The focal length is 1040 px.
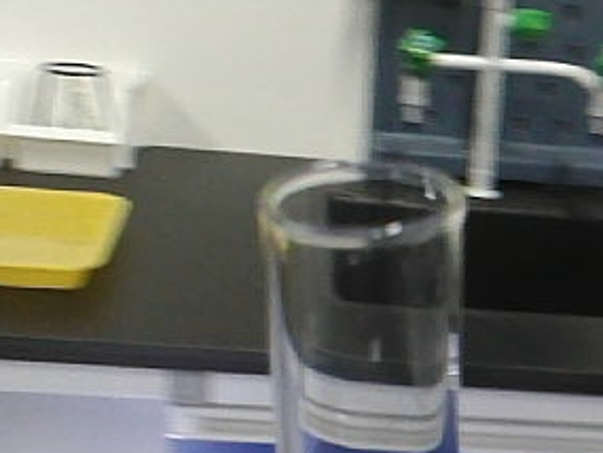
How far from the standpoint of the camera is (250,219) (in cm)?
131.0

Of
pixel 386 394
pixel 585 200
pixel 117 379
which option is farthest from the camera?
pixel 585 200

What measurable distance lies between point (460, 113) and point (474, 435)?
0.73 m

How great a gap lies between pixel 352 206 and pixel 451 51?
59.22 inches

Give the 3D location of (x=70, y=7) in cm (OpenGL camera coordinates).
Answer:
(-33.6, 31.9, -159.1)

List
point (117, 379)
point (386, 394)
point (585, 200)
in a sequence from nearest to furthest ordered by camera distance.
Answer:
point (386, 394)
point (117, 379)
point (585, 200)

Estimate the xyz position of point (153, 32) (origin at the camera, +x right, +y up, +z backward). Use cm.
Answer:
(-21.8, 28.7, -160.1)

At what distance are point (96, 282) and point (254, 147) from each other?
629mm

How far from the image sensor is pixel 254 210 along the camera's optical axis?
4.439 feet

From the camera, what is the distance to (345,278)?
11.1cm

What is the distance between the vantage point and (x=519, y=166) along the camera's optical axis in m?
1.54

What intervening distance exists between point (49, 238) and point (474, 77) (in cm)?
71.6

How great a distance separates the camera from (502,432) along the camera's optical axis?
0.98m

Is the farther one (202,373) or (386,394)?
(202,373)

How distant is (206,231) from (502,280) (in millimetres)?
468

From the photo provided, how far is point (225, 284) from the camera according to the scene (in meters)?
1.08

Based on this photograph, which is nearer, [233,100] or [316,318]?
[316,318]

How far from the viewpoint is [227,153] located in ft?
5.38

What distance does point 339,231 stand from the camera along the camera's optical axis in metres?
0.11

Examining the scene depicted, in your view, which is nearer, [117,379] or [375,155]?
[117,379]

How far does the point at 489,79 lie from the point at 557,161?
0.19m

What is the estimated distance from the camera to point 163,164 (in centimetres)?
153.9

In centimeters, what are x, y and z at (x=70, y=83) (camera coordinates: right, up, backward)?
(-31.6, 19.5, -148.7)
